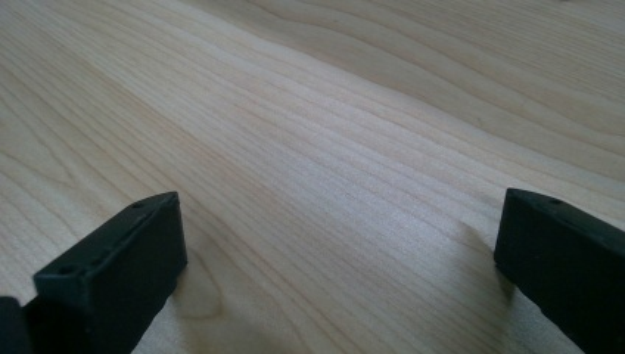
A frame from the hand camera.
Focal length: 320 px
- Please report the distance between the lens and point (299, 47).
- Around 5.4 in.
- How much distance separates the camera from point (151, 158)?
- 4.4 in from the camera.
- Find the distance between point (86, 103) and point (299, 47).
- Just about 3.4 in.
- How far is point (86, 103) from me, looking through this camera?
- 4.8 in.
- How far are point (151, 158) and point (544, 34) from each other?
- I'd say 6.7 in.
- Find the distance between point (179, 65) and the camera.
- It's 5.2 in away.
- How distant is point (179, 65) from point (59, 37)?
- Estimated: 2.3 in.
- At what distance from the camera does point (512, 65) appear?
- Its depth is about 5.2 in.
